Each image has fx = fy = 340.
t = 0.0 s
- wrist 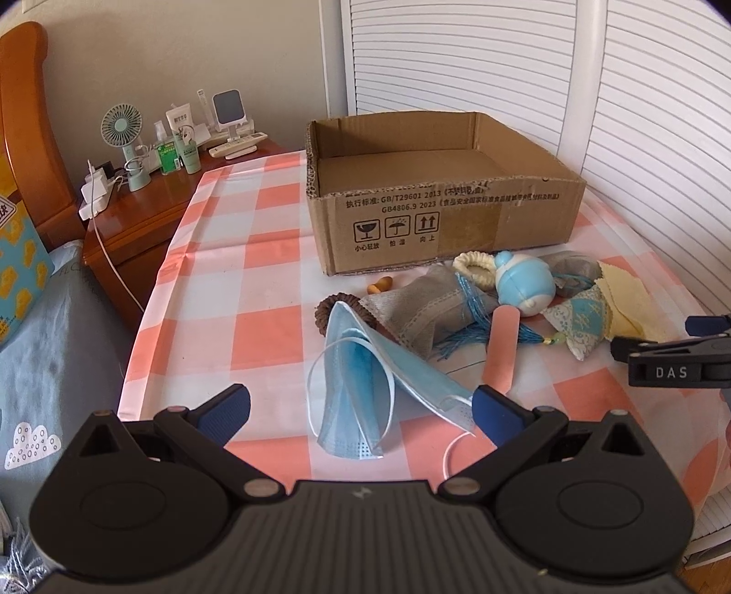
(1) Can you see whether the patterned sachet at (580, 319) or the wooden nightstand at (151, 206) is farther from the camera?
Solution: the wooden nightstand
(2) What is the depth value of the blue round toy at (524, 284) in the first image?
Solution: 217 mm
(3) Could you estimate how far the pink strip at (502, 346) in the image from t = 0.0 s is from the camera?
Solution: 213 mm
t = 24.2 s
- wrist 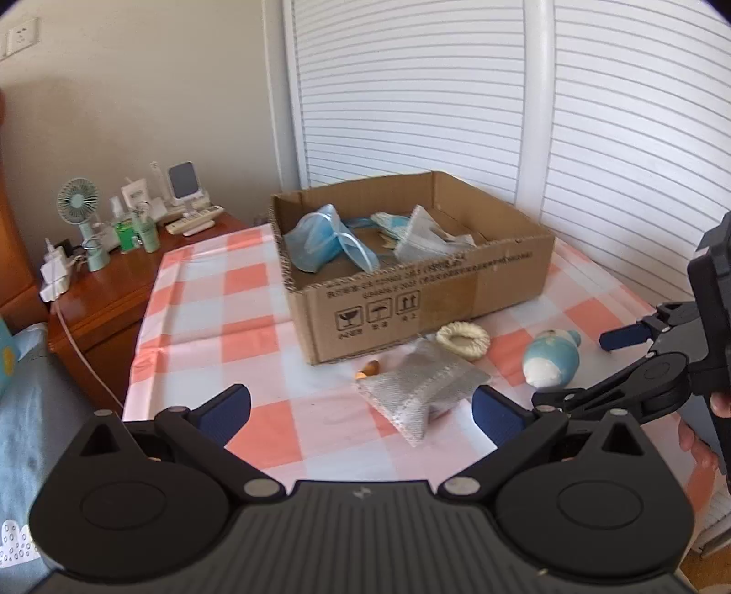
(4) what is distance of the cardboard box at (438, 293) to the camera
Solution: 266 mm
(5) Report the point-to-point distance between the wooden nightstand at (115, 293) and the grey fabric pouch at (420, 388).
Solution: 555 mm
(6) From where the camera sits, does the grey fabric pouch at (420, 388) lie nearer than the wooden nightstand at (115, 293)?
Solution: yep
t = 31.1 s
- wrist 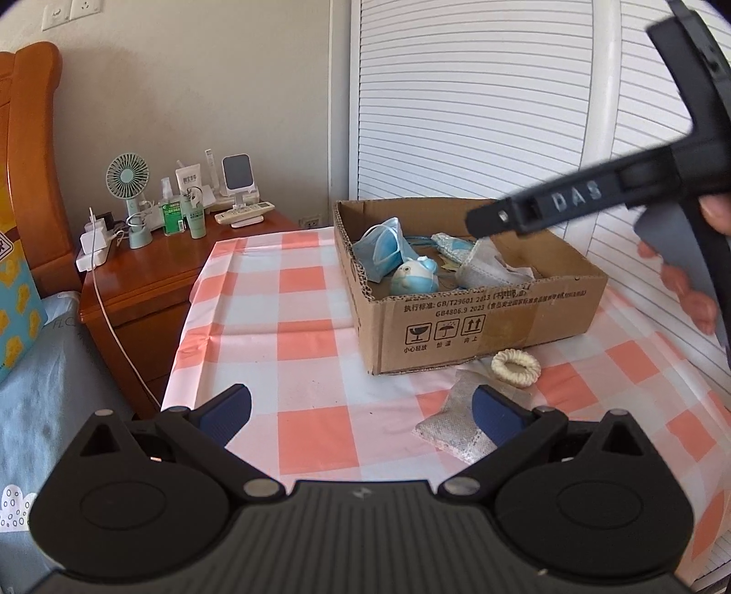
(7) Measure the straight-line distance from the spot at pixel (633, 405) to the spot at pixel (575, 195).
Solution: 248 mm
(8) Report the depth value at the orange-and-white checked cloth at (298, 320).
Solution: 336 mm
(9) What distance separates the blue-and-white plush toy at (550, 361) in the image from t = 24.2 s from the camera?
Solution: 212 mm
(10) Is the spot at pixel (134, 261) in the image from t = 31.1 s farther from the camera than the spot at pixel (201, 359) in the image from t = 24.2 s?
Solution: yep
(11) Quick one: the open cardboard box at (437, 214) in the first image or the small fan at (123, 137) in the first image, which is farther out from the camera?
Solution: the small fan
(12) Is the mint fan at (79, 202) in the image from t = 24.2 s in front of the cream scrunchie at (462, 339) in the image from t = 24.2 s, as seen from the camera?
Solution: nope
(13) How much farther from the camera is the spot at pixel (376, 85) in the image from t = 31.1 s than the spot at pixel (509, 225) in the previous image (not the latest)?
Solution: 458 mm
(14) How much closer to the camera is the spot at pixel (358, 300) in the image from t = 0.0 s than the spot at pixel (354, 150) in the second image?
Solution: 565 mm
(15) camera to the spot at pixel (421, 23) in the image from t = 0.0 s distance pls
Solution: 559 mm
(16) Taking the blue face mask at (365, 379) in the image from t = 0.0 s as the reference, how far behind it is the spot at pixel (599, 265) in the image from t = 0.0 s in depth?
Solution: 66 mm
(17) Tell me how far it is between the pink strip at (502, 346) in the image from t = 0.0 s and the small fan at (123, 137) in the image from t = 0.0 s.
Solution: 798 mm
